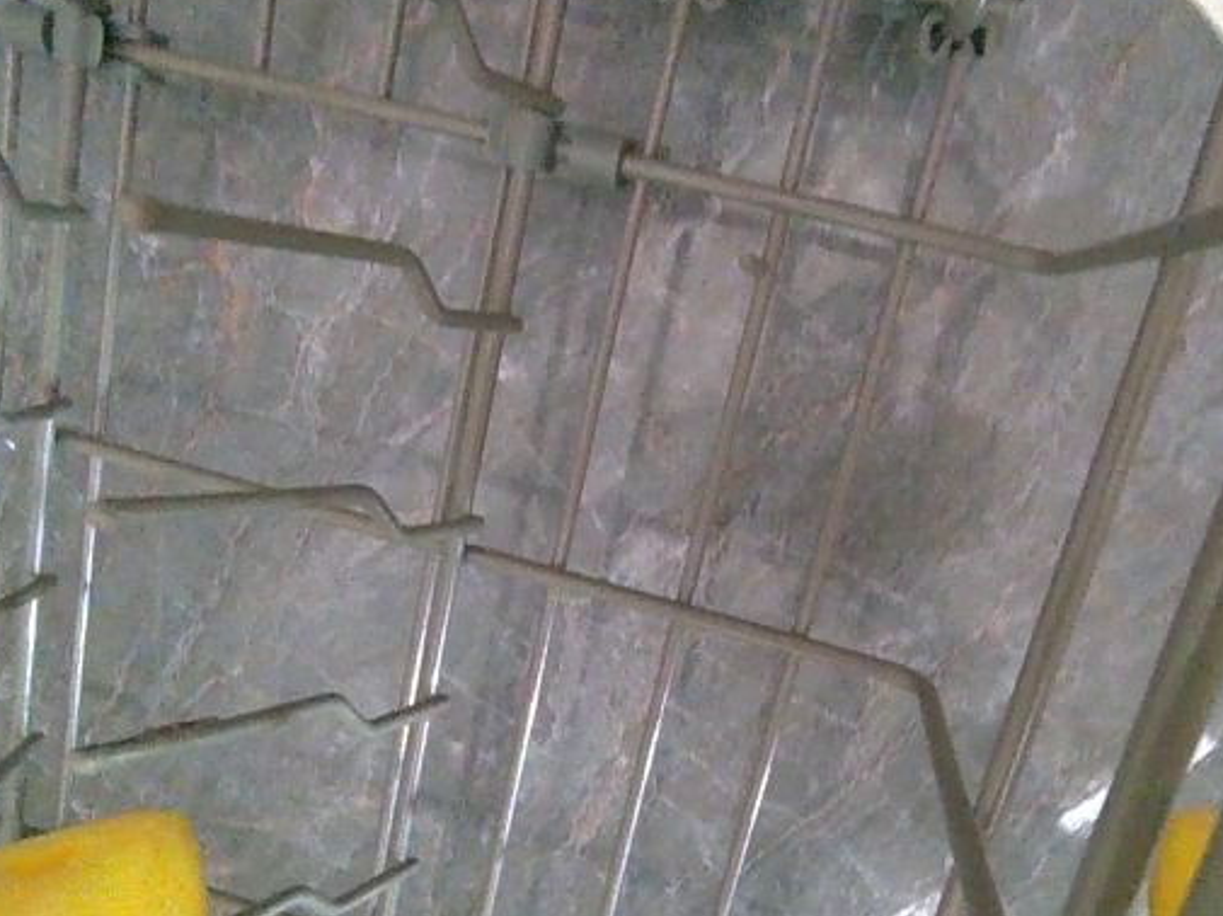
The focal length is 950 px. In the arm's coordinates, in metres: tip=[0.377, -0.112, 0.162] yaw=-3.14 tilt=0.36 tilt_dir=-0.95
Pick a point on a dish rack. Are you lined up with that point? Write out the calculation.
Dish rack: pixel (601, 158)
Where the gripper would land: (798, 548)
Error right in the picture ≈ -0.038 m
Error up in the picture ≈ 0.087 m
Picture right, in the arm's axes = (cos(yaw), sin(yaw)) = (cos(-3.14), sin(-3.14)) = (-1.000, -0.002)
Picture up, in the arm's axes = (-sin(yaw), cos(yaw)) = (0.002, -1.000)
Move = error right * picture right + error up * picture up = -0.038 * (-1.000, -0.002) + 0.087 * (0.002, -1.000) = (0.038, -0.087) m
New position = tip + move = (0.377, -0.112) + (0.038, -0.087) = (0.415, -0.199) m
Length of the move = sqrt(0.038^2 + (-0.087)^2) = 0.095 m
Lined up (within 0.02 m)? 0.095 >= 0.02, so no
